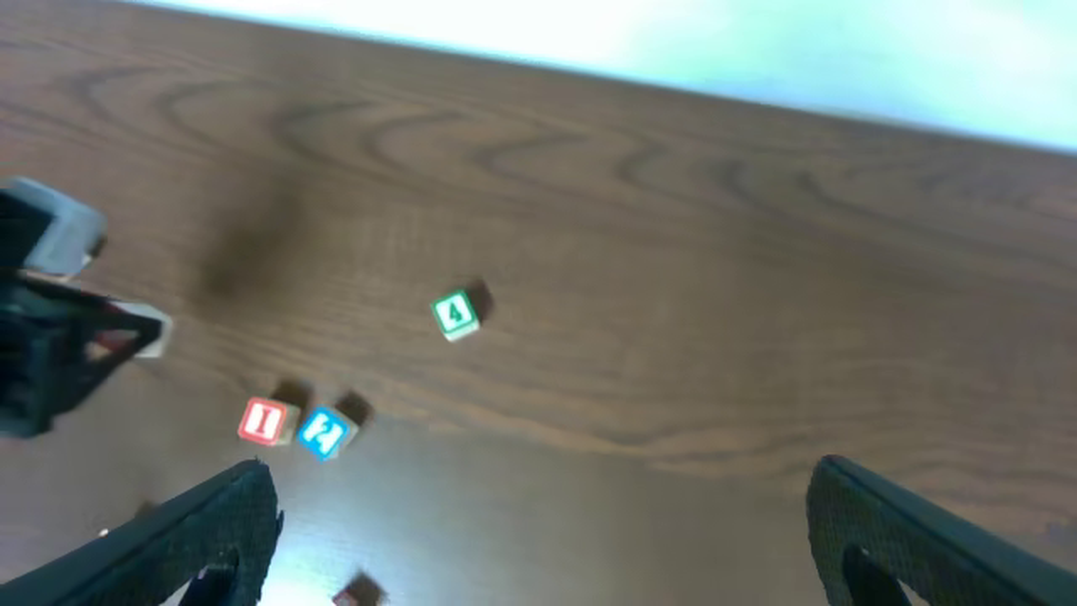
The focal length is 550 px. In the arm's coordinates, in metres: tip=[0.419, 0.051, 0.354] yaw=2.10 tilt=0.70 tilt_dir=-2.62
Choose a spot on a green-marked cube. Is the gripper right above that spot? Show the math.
Green-marked cube: pixel (455, 312)
Going straight down, the gripper lands at: (530, 462)
Offset right in the picture ≈ -0.062 m
Offset up in the picture ≈ 0.117 m
Picture right, in the arm's axes = (cos(yaw), sin(yaw)) = (cos(2.10), sin(2.10)) = (-0.505, 0.863)
Picture up, in the arm's axes = (-sin(yaw), cos(yaw)) = (-0.863, -0.505)
Move = offset right × picture right + offset up × picture up = -0.062 × (-0.505, 0.863) + 0.117 × (-0.863, -0.505) = (-0.070, -0.113) m
New position = tip + move = (0.419, 0.051) + (-0.070, -0.113) = (0.349, -0.062) m
Distance to move = √((-0.070)² + (-0.113)²) = 0.133 m
Lined up (within 0.02 m)? 0.133 ≥ 0.02, so no
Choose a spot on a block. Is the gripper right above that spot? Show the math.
Block: pixel (271, 418)
Going straight down, the gripper lands at: (530, 462)
Offset right in the picture ≈ -0.201 m
Offset up in the picture ≈ 0.032 m
Picture right, in the arm's axes = (cos(yaw), sin(yaw)) = (cos(2.10), sin(2.10)) = (-0.505, 0.863)
Picture up, in the arm's axes = (-sin(yaw), cos(yaw)) = (-0.863, -0.505)
Move = offset right × picture right + offset up × picture up = -0.201 × (-0.505, 0.863) + 0.032 × (-0.863, -0.505) = (0.074, -0.190) m
New position = tip + move = (0.419, 0.051) + (0.074, -0.190) = (0.493, -0.139) m
Distance to move = √(0.074² + (-0.190)²) = 0.204 m
Lined up (within 0.02 m)? 0.204 ≥ 0.02, so no
